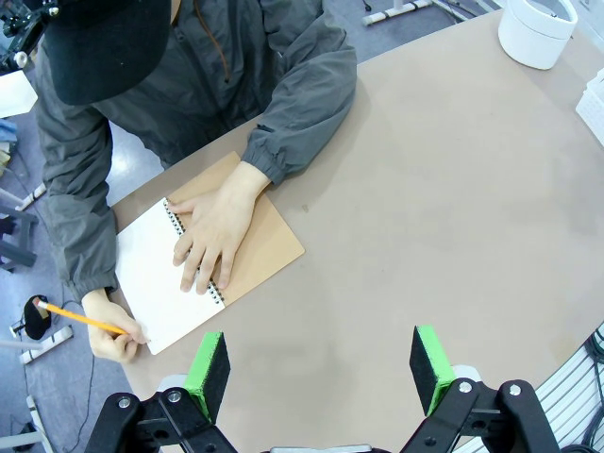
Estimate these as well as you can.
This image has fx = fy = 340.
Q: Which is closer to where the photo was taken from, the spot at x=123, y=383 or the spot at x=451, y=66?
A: the spot at x=451, y=66
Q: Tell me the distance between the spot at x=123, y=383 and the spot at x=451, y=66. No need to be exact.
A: roughly 64 in
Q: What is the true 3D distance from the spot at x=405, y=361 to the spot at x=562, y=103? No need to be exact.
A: roughly 22 in
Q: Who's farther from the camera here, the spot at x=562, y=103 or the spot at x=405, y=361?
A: the spot at x=562, y=103
